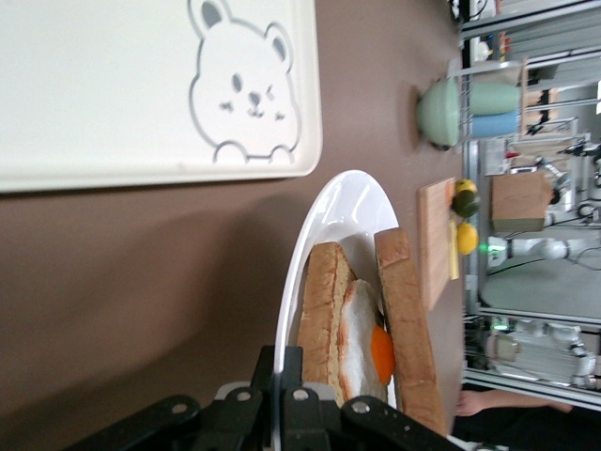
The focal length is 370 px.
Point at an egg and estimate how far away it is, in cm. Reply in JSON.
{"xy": [366, 345], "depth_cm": 20.7}
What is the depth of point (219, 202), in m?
0.22
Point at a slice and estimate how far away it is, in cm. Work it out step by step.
Position in the image: (416, 385)
Edges: (392, 337), (428, 330)
Apparent size = √((428 - 392)² + (337 - 330)²) = 37 px
Physical size ≈ 2.0 cm
Distance from the camera = focal length · physical size / apparent size = 370 · 2.0 / 37 = 20.0 cm
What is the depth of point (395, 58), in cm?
53.6
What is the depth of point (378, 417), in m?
0.10
